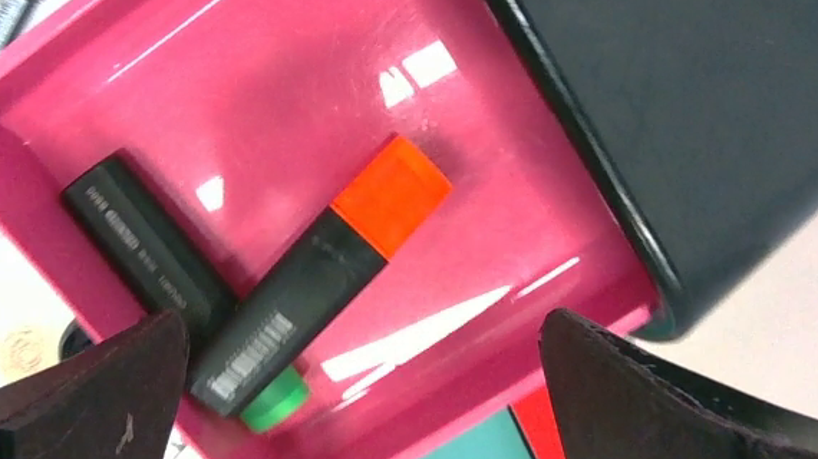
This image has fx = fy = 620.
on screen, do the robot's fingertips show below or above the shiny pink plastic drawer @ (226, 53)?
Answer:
below
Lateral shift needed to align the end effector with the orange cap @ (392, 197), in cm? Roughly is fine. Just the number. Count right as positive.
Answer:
+1
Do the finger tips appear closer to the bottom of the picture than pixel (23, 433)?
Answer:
no
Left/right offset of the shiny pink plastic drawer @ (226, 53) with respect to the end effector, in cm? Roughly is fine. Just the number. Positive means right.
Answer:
-4
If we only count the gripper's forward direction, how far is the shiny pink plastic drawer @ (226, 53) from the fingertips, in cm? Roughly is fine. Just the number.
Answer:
9
